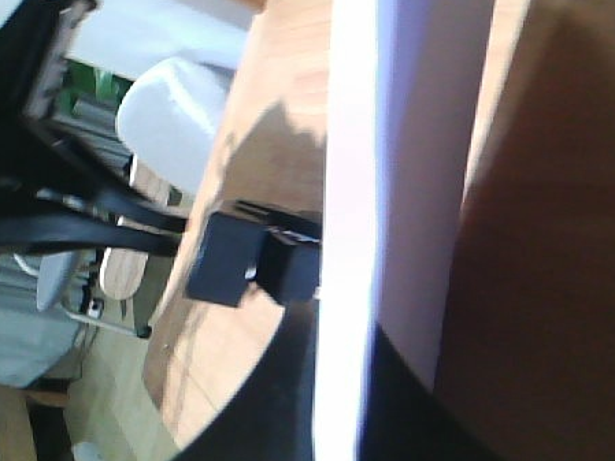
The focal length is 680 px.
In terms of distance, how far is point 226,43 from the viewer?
0.663 meters

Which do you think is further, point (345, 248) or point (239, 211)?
point (239, 211)

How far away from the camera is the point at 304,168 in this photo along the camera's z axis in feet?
1.284

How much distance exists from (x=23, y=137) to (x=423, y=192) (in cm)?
15.5

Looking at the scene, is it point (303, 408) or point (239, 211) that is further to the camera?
point (239, 211)

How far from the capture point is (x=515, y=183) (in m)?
0.243

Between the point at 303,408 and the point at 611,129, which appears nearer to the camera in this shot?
the point at 303,408

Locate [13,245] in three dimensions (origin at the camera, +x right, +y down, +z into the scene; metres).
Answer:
(-0.105, 0.005, 0.248)

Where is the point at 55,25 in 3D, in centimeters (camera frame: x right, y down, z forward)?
(-10.2, -8.3, 27.3)

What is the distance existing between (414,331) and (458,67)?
3.09 inches

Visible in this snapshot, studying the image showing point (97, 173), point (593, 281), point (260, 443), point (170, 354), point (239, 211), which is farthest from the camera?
point (170, 354)

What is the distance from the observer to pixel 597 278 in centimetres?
20.5

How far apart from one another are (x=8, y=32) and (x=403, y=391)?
0.796 ft

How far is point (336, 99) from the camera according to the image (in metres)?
0.088

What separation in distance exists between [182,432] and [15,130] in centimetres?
24.7

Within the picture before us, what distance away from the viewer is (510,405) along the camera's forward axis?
0.221 metres

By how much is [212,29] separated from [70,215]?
424mm

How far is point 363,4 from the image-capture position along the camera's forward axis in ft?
0.288

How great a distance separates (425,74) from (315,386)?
0.322 ft

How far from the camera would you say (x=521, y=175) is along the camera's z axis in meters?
0.242

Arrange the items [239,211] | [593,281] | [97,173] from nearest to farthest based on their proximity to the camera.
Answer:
[593,281] < [97,173] < [239,211]

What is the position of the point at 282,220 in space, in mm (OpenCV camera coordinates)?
(-12, -5, 340)

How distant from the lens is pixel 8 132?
250mm
